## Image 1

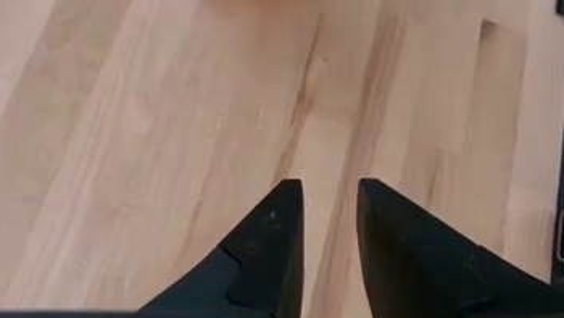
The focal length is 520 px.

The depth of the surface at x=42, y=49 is thirty-six centimetres.
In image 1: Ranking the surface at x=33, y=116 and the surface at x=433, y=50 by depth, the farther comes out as the surface at x=433, y=50.
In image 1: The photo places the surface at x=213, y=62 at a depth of thirty-eight centimetres.
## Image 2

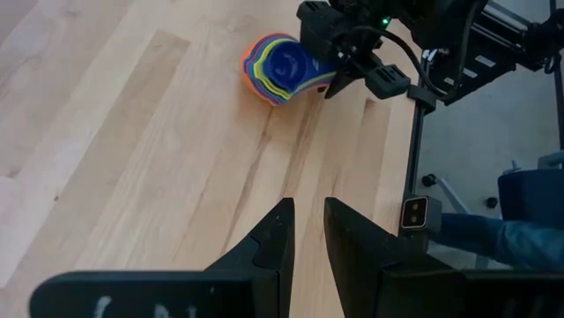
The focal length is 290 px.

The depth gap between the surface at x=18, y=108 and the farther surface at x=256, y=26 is twelve centimetres.
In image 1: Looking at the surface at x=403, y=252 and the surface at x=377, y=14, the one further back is the surface at x=377, y=14.
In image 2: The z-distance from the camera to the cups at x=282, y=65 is thirty-five centimetres.
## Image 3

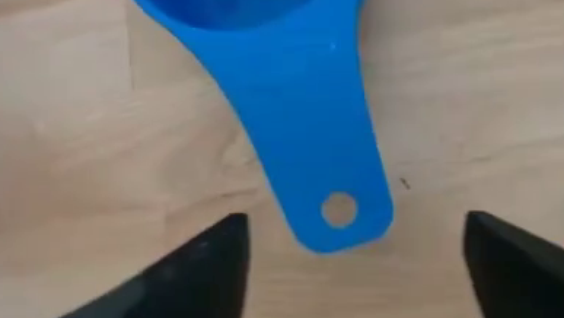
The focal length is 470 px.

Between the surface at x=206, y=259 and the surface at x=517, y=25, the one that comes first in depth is the surface at x=206, y=259.
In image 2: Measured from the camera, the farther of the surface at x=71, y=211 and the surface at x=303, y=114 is the surface at x=303, y=114.
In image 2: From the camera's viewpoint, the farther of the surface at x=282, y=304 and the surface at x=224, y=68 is the surface at x=224, y=68.
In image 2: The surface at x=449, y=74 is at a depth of sixty-seven centimetres.
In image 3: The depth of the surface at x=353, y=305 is sixteen centimetres.
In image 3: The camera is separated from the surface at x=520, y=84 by sixteen centimetres.
